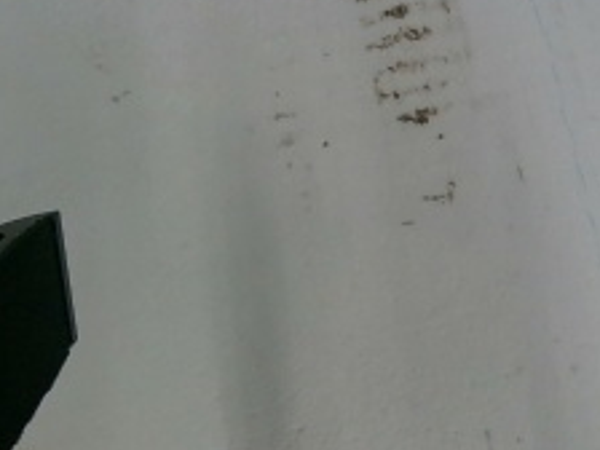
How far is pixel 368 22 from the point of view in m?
0.237

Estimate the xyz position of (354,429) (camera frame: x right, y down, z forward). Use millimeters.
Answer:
(20, 76, 220)

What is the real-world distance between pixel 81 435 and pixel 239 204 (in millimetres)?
101

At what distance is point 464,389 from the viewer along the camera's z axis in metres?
0.226

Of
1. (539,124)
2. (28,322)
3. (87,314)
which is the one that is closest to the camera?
(28,322)

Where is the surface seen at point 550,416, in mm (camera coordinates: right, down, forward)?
(96, 73, 228)

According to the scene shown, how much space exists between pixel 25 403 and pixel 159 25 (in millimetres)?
180

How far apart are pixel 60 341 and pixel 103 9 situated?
0.174 metres

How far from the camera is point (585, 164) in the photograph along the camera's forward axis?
24.1 cm

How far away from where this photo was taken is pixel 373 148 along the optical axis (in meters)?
0.232

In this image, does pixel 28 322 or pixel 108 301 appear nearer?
pixel 28 322

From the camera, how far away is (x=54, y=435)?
0.209 metres

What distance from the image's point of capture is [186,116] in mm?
225

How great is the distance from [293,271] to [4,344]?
151 mm

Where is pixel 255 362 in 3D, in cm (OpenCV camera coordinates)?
(-1.7, 5.1, 21.9)

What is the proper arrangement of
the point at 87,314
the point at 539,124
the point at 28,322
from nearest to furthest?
the point at 28,322 → the point at 87,314 → the point at 539,124

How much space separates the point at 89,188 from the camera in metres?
0.219

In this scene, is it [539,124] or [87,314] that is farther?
[539,124]

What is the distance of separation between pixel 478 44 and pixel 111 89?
15.1 centimetres

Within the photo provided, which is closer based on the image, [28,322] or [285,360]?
[28,322]

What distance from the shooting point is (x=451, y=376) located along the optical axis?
22.6cm

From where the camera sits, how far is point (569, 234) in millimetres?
237

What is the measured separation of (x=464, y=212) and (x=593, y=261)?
0.056m
